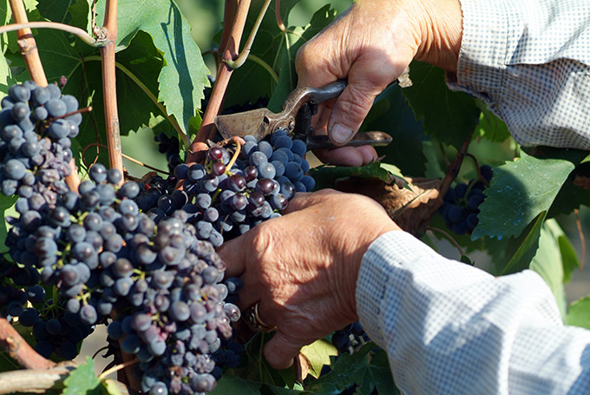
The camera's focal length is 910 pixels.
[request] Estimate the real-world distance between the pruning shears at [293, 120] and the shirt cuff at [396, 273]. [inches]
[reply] About 6.1 inches.
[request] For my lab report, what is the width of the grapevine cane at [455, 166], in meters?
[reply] About 0.010 meters.
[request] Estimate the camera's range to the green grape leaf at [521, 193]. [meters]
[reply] About 0.738 meters.
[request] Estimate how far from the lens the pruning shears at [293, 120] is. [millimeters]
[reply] About 672 millimeters.
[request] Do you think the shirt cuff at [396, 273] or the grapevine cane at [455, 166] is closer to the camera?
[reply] The shirt cuff.
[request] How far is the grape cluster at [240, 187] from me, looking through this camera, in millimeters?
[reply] About 589 millimeters.
